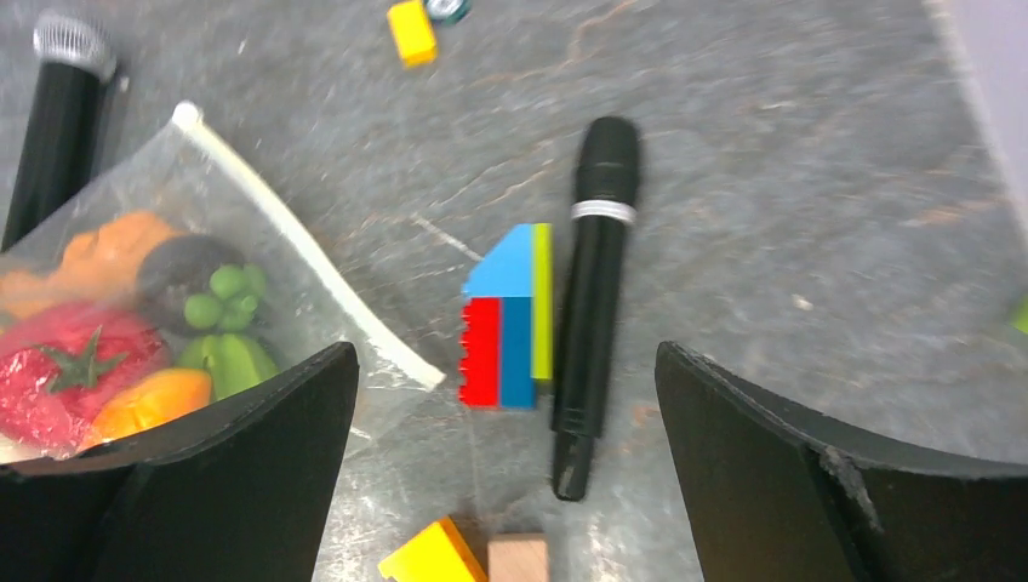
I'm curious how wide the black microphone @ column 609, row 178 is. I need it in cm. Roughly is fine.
About 3 centimeters
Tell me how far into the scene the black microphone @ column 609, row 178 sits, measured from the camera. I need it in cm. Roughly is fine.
About 32 centimeters
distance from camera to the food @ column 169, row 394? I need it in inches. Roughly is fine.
About 10 inches
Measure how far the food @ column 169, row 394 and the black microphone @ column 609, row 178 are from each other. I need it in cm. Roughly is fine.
About 27 centimeters
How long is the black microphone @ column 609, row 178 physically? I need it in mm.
About 232 millimeters
